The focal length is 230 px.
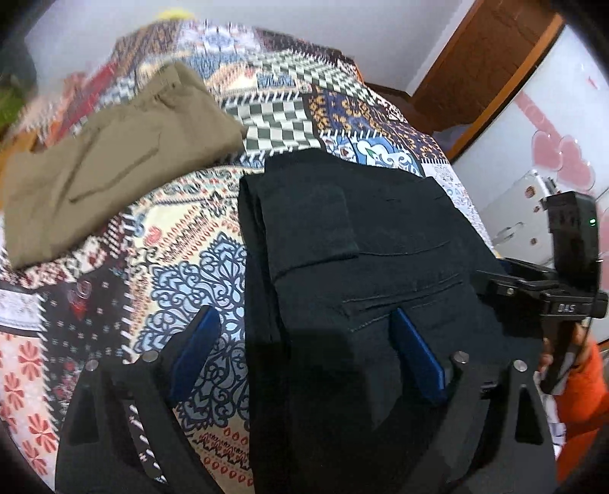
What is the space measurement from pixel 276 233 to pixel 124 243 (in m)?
0.137

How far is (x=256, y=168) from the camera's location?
0.213 metres

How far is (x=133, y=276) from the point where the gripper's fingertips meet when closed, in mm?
125

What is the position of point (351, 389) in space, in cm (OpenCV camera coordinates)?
(1.8, 5.6, 7.7)

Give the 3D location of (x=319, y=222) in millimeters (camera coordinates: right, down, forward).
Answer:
(6, -11, 112)

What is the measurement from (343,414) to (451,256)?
127 mm

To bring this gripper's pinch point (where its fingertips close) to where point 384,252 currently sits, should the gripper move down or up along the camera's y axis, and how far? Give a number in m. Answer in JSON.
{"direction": "up", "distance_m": 0.031}

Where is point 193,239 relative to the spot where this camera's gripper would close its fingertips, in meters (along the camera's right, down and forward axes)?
(-0.082, -0.039, 0.027)

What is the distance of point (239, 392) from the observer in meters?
0.104

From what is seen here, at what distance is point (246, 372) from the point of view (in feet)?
0.365

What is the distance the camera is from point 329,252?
10.3 cm

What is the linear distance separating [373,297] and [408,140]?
1.156ft

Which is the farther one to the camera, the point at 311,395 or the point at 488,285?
the point at 488,285

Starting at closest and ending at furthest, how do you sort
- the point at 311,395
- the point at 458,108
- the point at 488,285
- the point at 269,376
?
the point at 311,395, the point at 269,376, the point at 488,285, the point at 458,108

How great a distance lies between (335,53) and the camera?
0.437 metres

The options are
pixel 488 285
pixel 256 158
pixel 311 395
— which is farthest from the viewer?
pixel 256 158

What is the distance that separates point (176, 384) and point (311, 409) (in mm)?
51

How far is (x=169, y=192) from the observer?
166 millimetres

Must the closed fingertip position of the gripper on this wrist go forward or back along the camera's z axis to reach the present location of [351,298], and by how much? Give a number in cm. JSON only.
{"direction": "back", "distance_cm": 3.4}

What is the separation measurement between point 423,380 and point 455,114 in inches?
83.19

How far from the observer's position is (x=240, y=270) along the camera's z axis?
5.93 inches

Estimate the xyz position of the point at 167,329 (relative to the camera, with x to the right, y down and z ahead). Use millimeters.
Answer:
(-82, 50, 115)

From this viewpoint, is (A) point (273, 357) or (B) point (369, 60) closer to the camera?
(A) point (273, 357)

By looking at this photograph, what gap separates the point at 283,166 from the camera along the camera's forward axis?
14.3 cm

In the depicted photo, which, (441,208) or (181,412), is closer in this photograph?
(181,412)

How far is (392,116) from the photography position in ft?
1.283

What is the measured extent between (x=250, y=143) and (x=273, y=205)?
137mm
